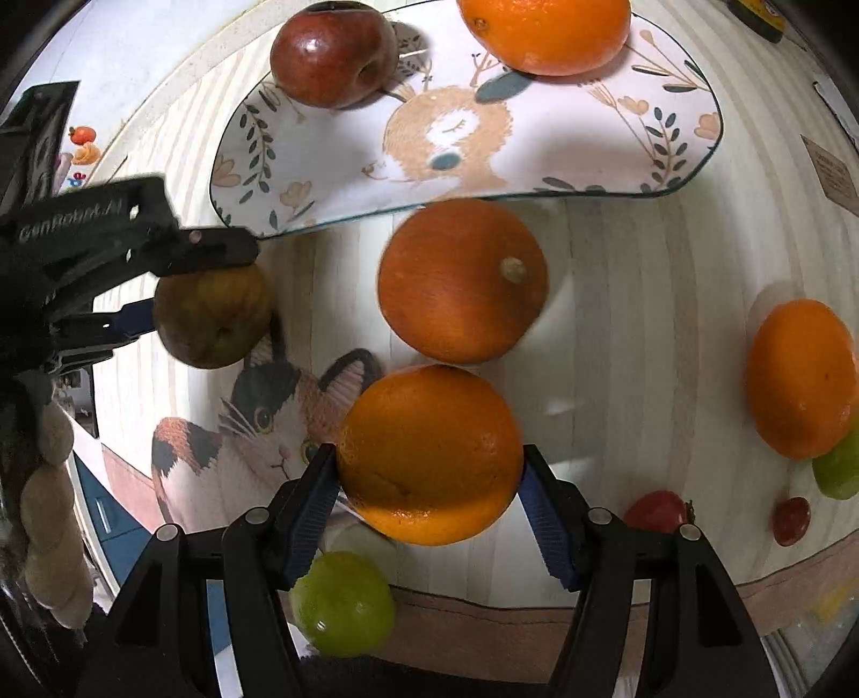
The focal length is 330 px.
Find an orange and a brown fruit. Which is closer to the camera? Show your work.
Orange: at (430, 442), depth ≈ 8.9 cm
Brown fruit: at (210, 318), depth ≈ 12.0 cm
Compare the depths: 8.9 < 12.0
Closer to the camera: orange
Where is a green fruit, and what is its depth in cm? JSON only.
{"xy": [341, 604], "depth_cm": 11.7}
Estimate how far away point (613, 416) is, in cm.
11.8
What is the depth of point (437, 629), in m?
0.144
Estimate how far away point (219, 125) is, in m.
0.193
